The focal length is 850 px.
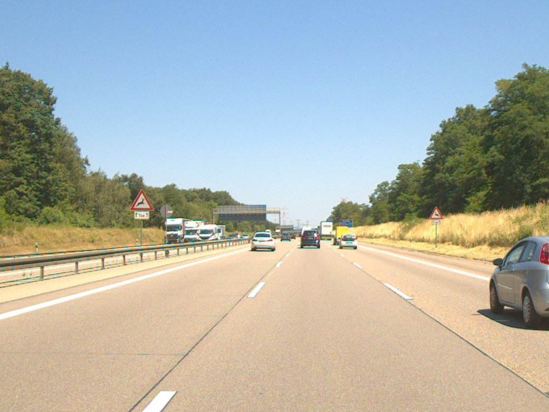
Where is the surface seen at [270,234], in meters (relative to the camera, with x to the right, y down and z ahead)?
(-0.26, 2.13, 67.04)

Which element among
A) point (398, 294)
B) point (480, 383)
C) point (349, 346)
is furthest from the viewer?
point (398, 294)

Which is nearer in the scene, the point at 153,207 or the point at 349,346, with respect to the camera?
the point at 349,346

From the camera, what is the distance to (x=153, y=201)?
43.0 metres

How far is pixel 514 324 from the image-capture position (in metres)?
14.0

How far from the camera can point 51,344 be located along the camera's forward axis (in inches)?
449

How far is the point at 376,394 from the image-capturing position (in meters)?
7.88

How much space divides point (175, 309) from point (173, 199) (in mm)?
26966

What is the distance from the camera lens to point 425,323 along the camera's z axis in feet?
46.7

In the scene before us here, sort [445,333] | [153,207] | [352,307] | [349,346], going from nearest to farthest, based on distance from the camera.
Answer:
[349,346] < [445,333] < [352,307] < [153,207]

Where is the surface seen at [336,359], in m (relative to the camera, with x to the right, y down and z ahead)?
(0.74, 1.75, 10.10)

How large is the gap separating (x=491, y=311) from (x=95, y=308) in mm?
7733

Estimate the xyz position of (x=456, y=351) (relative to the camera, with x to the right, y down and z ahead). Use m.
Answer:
(2.35, 1.79, 10.82)

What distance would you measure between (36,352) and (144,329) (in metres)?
2.82

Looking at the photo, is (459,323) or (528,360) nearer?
(528,360)

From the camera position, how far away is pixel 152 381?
870cm

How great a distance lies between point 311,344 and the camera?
11476 millimetres

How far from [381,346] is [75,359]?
3.90m

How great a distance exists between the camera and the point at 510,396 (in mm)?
7754

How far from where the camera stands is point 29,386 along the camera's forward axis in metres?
8.27

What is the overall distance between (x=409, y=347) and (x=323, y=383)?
2.90 metres

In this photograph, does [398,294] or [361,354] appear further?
[398,294]

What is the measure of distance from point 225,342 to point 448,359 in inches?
124
